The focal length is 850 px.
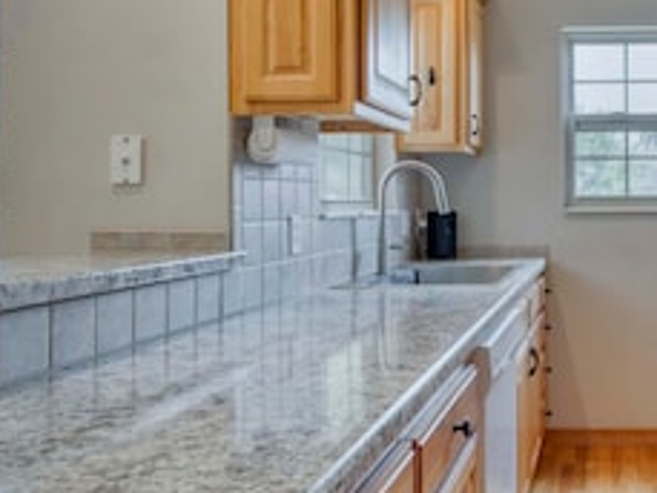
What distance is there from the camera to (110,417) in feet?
3.72

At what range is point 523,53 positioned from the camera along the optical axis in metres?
4.02

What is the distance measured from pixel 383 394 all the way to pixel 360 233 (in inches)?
79.9

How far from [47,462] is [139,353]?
2.14 ft

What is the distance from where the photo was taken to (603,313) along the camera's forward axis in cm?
394

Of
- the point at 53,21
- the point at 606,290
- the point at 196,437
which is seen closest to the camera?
the point at 196,437

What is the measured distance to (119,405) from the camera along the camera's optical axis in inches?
47.0

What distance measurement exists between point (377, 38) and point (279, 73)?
11.6 inches

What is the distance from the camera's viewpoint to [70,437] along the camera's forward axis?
105 cm

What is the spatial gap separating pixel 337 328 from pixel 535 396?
70.9 inches

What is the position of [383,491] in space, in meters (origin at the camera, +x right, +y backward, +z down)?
(0.08, -1.08, 0.30)

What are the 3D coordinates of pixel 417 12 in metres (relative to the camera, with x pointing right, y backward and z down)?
(0.39, -3.64, -1.01)

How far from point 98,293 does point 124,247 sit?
651mm

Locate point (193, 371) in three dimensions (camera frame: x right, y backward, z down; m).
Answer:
(-0.19, -1.40, 0.19)

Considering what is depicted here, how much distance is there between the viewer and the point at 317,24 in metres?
2.06

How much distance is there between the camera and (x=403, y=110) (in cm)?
252

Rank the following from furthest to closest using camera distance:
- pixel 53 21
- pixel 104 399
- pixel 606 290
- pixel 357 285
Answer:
pixel 606 290 → pixel 357 285 → pixel 53 21 → pixel 104 399

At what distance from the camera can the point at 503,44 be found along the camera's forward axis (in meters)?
4.04

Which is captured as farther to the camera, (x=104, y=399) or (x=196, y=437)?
(x=104, y=399)

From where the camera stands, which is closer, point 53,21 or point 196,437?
point 196,437

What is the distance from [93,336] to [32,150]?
0.86 m

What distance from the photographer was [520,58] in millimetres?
4021
